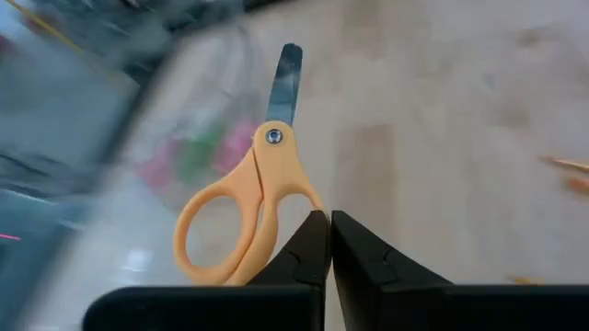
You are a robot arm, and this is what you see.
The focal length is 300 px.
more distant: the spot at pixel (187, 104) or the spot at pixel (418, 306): spot at pixel (187, 104)
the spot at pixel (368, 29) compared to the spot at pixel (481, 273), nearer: spot at pixel (481, 273)
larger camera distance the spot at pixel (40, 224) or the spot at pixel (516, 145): spot at pixel (40, 224)
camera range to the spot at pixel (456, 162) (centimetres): 21
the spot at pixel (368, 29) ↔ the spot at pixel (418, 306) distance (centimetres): 35
